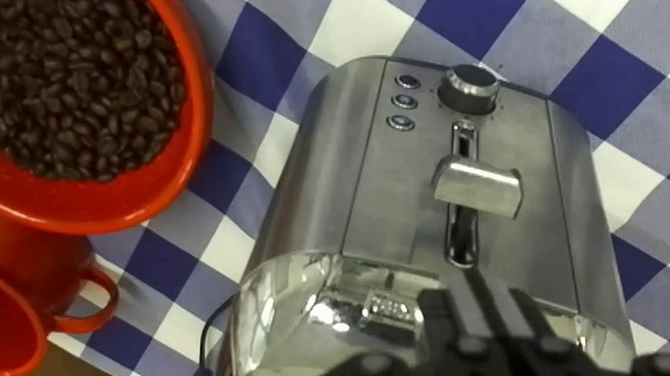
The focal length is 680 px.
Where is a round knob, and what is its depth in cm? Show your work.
Pixel: (468, 89)
Endpoints: (441, 82), (496, 95)
Span in pixels = sqrt((496 - 441)^2 + (95 - 82)^2) = 57 px
Real span: about 2.5 cm
Depth = focal length * real span / span in pixels = 680 * 2.5 / 57 = 29.8 cm
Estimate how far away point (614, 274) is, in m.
0.267
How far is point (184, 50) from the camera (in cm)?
30.4
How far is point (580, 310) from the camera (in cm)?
23.7
